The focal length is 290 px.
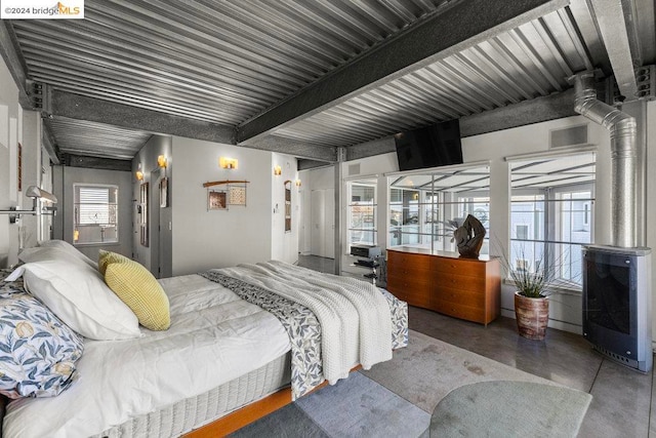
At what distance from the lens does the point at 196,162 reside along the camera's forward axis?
4.89 m

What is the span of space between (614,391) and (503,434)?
69.5 inches

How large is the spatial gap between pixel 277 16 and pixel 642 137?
12.3 ft

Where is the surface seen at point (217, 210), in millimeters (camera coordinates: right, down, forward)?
(-1950, -145, 5133)

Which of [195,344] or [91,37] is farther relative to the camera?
[91,37]

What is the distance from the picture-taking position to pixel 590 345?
306 cm

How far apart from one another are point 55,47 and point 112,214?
250 inches

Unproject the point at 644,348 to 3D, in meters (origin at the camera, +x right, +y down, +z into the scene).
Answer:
(2.77, 1.13, 2.54)

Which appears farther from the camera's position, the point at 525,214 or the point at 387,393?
the point at 525,214

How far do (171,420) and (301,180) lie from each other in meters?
8.69

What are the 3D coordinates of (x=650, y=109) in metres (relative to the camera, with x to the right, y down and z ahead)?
(3.26, -1.11, 2.94)

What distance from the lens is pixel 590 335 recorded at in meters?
2.93

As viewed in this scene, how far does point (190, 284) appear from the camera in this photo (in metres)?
2.82

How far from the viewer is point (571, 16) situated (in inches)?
90.0

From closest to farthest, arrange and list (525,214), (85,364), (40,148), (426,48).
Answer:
(85,364), (426,48), (40,148), (525,214)

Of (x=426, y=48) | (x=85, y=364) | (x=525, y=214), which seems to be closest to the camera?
(x=85, y=364)

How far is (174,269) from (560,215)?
556 cm

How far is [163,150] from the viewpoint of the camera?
5.02m

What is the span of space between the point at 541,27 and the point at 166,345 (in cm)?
356

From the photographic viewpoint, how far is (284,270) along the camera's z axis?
127 inches

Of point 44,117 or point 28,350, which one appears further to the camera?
point 44,117

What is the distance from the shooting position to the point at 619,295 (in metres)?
2.68

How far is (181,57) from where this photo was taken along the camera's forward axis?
2.76m
